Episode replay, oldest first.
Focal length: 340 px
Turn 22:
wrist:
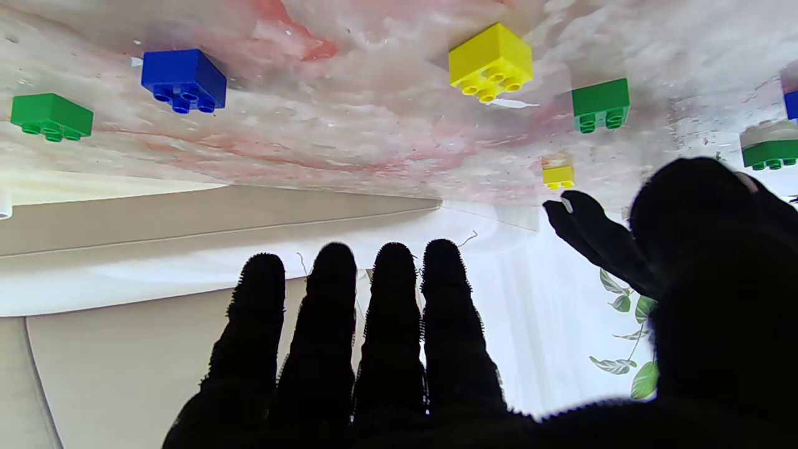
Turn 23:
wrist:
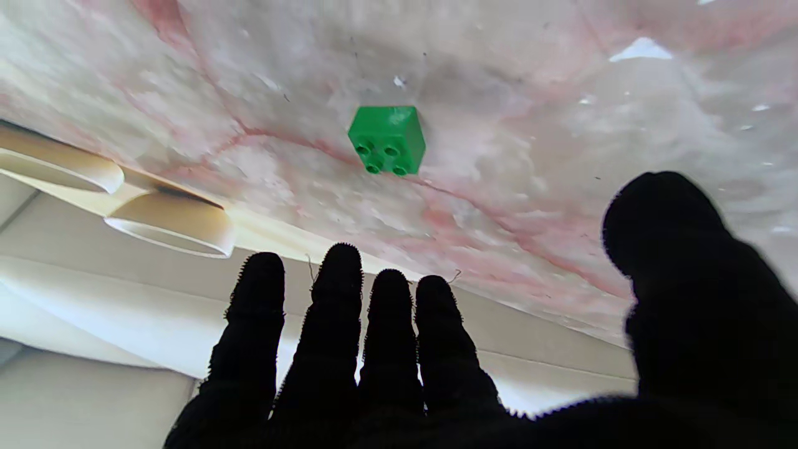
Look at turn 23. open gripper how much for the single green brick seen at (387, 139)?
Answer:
around 1.6 inches
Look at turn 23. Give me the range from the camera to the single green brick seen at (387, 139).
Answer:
around 6.7 inches
